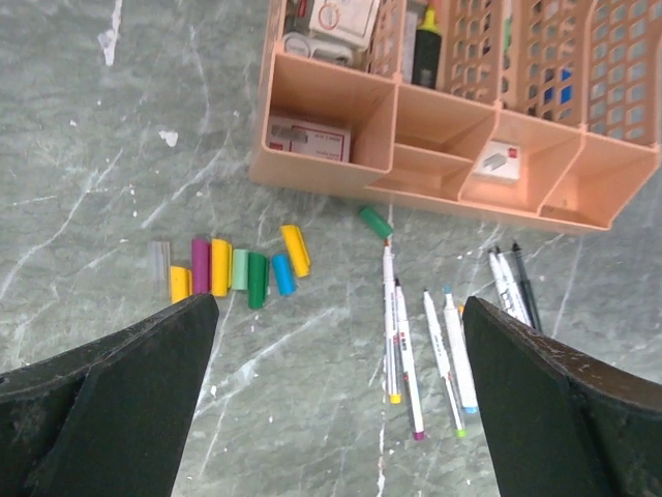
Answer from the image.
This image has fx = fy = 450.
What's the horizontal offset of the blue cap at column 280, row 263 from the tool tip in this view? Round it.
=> left 5 centimeters
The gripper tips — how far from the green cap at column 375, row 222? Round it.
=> approximately 23 centimeters
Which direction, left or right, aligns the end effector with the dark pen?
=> right
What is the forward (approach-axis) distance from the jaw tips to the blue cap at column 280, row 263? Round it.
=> approximately 13 centimeters
